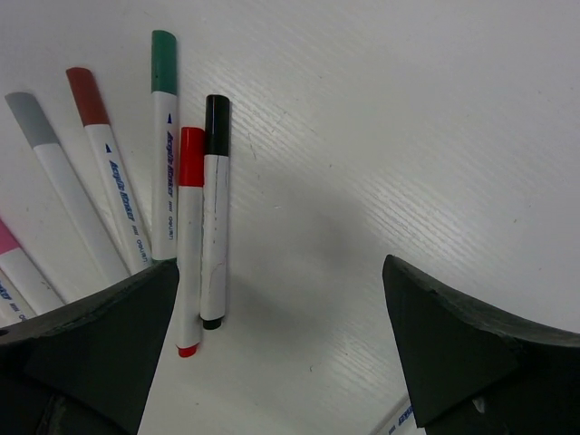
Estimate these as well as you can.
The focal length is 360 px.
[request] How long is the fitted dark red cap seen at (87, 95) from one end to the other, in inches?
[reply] Looks like 1.2 inches.
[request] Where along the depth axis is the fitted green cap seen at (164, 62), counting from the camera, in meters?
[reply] Depth: 0.180 meters.
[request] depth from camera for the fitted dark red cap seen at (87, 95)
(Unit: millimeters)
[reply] 182 millimeters from the camera.
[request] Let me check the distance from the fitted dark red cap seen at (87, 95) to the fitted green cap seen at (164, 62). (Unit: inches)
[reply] That's roughly 1.7 inches.
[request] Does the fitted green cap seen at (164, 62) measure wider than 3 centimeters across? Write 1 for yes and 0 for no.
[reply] 0
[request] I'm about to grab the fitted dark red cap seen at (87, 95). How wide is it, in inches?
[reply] I'd put it at 0.5 inches.
